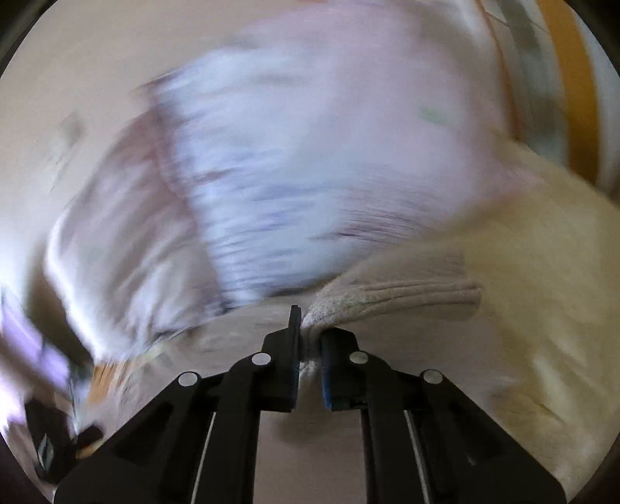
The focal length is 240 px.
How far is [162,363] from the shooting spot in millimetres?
318

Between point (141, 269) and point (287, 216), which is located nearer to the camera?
point (287, 216)

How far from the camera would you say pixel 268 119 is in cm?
24.2

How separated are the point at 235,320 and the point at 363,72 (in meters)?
0.36

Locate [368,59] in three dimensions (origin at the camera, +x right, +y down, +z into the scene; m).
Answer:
(0.069, -0.222, 0.203)

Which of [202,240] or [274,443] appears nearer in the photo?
[274,443]

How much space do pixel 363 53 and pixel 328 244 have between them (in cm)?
23.7

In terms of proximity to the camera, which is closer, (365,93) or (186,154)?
(365,93)

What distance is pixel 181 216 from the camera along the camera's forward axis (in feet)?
1.03

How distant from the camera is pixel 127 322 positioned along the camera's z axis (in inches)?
13.38

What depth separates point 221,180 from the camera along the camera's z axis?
0.28 m

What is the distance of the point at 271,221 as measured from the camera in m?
0.27

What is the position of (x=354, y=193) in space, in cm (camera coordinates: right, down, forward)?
(4.7, -6.1, 23.9)

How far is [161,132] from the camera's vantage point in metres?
0.28

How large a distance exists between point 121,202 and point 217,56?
0.876 feet

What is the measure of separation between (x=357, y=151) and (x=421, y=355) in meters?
0.20

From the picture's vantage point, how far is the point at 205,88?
261 millimetres
